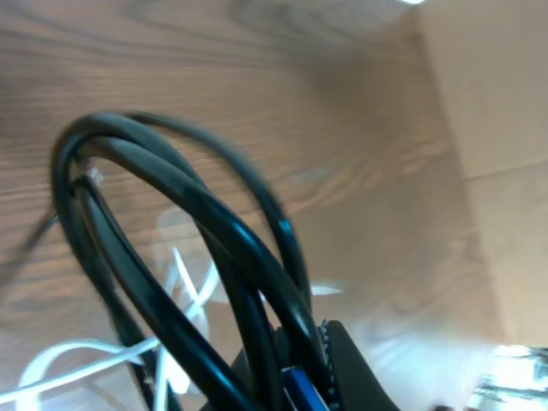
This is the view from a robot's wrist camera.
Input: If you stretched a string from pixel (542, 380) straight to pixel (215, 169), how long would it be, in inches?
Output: 140.1 inches
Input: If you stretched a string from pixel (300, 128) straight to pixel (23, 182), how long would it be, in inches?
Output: 12.8 inches
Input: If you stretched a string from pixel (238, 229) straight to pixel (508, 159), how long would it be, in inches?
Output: 34.7 inches
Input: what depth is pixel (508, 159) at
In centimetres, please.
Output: 79.2 centimetres
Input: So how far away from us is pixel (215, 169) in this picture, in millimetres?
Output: 427 millimetres
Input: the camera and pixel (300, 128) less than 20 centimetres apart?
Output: no
